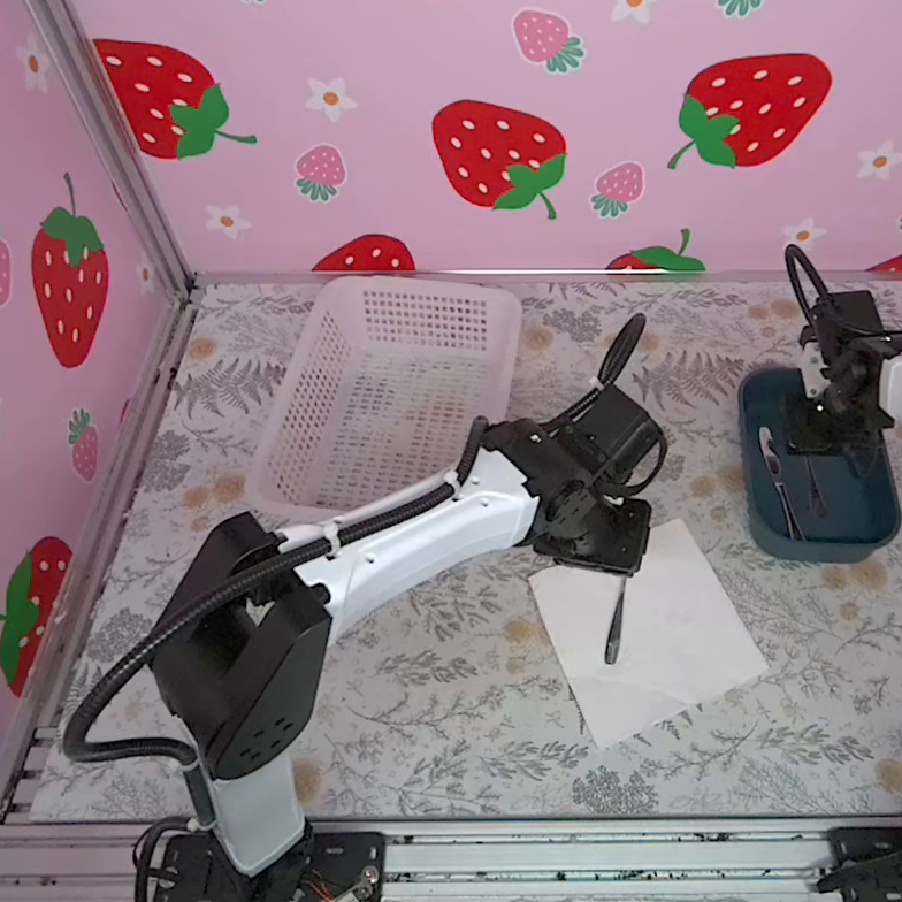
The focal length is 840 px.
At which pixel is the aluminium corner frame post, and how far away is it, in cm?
(170, 218), 119.4 cm
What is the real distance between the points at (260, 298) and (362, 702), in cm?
61.6
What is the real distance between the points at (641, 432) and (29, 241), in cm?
71.9
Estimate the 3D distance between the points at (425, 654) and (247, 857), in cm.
29.8
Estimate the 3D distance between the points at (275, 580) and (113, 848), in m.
0.497
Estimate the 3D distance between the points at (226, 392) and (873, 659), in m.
0.846
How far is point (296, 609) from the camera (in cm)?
45.3
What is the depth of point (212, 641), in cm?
48.2
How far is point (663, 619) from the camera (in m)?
0.907
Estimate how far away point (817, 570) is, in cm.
94.8
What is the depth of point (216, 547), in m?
0.482
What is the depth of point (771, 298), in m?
1.229
